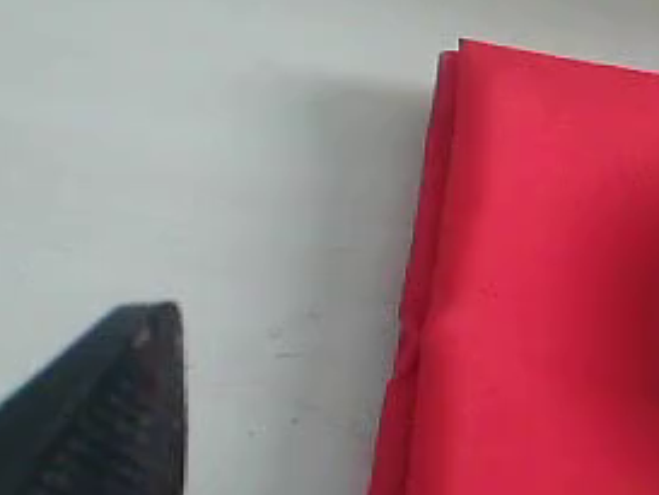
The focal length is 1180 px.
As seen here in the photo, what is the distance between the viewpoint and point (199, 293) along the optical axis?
0.37 m

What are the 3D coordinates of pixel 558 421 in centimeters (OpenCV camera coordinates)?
(6.0, 4.5, 31.8)

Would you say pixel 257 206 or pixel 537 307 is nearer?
pixel 537 307

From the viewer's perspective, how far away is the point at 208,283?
0.37 m

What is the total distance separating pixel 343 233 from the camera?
389 mm

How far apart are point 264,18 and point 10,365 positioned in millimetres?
189

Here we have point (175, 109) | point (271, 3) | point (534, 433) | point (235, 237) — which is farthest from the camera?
point (271, 3)

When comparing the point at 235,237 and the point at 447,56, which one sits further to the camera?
the point at 447,56

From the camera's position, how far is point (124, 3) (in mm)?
482

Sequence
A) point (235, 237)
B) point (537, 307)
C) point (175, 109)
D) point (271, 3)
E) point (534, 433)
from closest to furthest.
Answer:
point (534, 433)
point (537, 307)
point (235, 237)
point (175, 109)
point (271, 3)

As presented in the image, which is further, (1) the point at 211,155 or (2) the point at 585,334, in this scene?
(1) the point at 211,155

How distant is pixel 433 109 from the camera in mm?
432

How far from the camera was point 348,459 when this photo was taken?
12.84 inches

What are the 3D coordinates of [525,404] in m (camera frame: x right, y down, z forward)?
(0.052, 0.041, 0.320)

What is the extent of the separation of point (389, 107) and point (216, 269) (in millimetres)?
101

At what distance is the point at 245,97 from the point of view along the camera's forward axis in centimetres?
44.0

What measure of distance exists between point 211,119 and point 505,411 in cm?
16.8

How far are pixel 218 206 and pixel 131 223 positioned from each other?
2.8cm

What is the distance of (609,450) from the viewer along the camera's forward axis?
1.032 feet

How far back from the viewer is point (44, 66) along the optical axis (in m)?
0.45

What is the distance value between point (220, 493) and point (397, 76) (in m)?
0.19

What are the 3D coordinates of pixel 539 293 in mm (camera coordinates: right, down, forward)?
(61, 14, 349)

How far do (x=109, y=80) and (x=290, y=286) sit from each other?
0.12 metres
